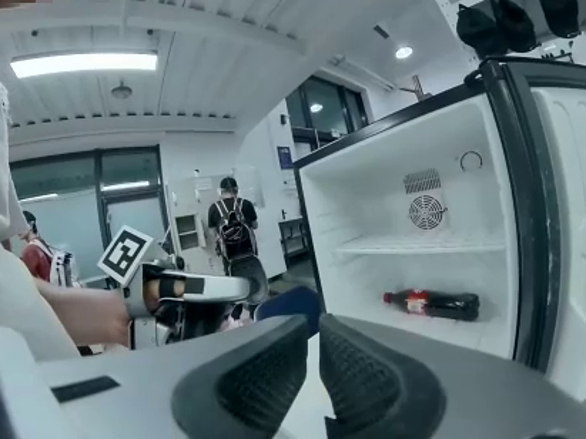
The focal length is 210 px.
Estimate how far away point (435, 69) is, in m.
4.399
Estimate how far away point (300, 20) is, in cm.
164.0
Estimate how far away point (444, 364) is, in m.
0.055
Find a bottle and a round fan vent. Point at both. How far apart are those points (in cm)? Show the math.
Bottle: pixel (429, 304), depth: about 43.8 cm
Round fan vent: pixel (427, 213), depth: about 46.4 cm
Gap in the image plane: about 21.0 cm
Depth gap = 46.4 - 43.8 = 2.6 cm
Distance = sqrt(gap in the image plane^2 + depth gap^2) = sqrt(21.0^2 + 2.6^2) = 21.2 cm
